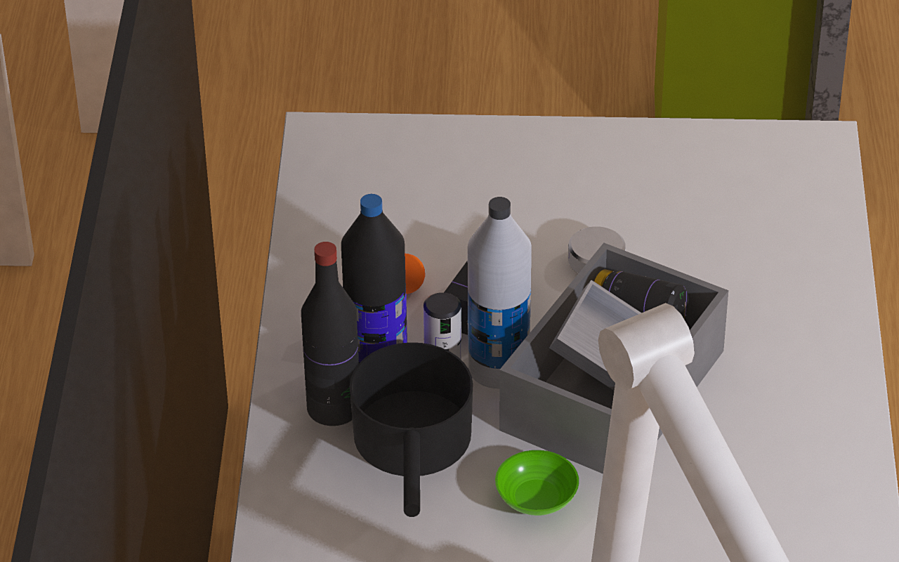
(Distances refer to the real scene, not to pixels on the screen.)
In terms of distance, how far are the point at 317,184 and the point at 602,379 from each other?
68.1 centimetres

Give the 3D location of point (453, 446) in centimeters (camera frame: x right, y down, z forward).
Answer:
(0.5, 22.7, 378.7)

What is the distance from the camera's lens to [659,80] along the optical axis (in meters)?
5.266

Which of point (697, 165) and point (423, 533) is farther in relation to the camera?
point (697, 165)

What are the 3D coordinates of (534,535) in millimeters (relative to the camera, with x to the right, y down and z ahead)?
(115, 343, 3715)

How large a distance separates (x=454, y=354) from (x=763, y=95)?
1460mm

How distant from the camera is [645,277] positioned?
153.48 inches

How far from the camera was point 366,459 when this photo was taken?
381.4 cm

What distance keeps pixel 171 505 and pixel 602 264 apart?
747 millimetres

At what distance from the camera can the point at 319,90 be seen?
5497mm

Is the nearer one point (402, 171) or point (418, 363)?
point (418, 363)

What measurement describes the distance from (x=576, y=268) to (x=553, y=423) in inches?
14.53

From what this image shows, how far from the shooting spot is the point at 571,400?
373.6 cm

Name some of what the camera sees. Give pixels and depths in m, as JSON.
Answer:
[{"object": "pot", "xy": [411, 412], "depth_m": 3.880}]

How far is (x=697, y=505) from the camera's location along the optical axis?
147.73 inches

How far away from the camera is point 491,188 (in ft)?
13.899

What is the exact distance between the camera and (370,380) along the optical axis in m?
3.863

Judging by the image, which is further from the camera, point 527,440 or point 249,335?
point 249,335
